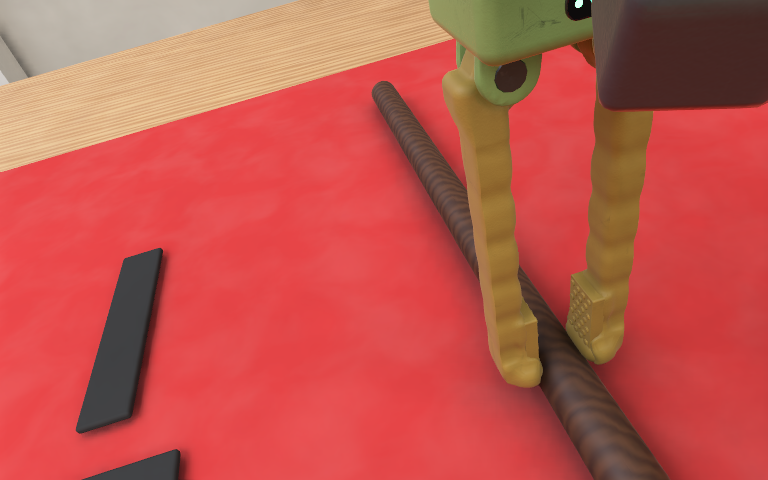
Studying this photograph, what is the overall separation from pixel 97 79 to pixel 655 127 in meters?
0.813

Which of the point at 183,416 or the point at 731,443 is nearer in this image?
the point at 731,443

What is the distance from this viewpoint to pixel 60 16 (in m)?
2.033

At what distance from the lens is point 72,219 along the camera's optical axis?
46.8cm

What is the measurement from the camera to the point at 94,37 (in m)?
2.102

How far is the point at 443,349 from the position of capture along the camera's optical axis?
0.272m

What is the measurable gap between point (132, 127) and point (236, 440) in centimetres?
50.3

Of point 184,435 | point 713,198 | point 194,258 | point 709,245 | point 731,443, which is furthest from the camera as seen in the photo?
point 194,258

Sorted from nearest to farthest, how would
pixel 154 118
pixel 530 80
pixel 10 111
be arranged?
pixel 530 80 → pixel 154 118 → pixel 10 111

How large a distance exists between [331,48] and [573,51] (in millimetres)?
328

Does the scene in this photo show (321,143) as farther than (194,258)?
Yes

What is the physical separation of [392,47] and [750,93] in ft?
2.060

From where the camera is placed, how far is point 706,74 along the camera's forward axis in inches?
2.71

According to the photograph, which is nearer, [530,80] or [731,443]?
[530,80]

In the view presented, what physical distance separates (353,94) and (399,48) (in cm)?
13.9

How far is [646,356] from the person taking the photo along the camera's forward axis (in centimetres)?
24.4

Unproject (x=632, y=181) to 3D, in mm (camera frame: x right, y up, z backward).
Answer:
(84, 20, -174)

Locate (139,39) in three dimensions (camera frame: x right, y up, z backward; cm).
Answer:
(-101.8, 83.5, -214.3)

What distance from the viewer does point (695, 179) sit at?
1.093 ft

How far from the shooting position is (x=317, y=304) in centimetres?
31.8

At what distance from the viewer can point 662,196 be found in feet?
1.074

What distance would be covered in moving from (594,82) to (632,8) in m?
0.443

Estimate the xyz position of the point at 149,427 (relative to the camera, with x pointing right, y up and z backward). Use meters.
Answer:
(-0.124, -0.100, -0.273)
